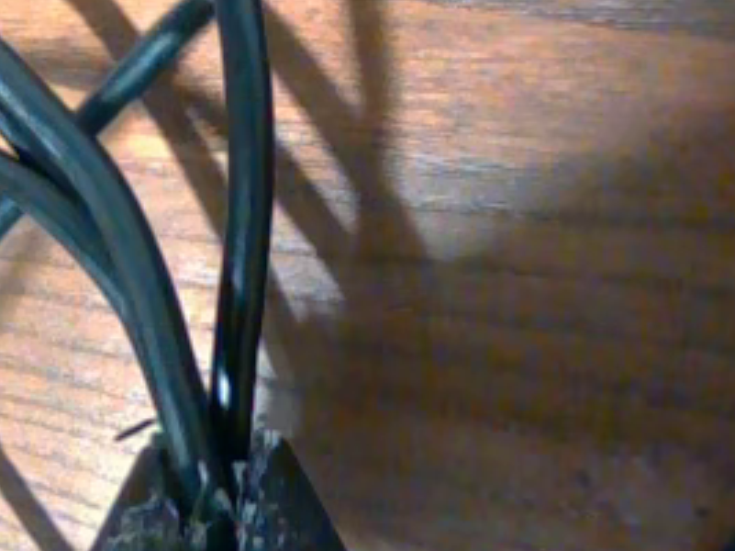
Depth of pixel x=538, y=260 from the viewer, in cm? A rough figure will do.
About 9 cm
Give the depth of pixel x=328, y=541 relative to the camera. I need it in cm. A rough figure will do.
About 7 cm
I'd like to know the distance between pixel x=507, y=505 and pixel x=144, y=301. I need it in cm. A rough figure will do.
About 4 cm
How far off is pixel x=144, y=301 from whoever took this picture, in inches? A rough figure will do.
About 3 in
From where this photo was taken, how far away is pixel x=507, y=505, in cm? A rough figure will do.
About 10 cm
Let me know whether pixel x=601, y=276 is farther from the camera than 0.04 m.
Yep
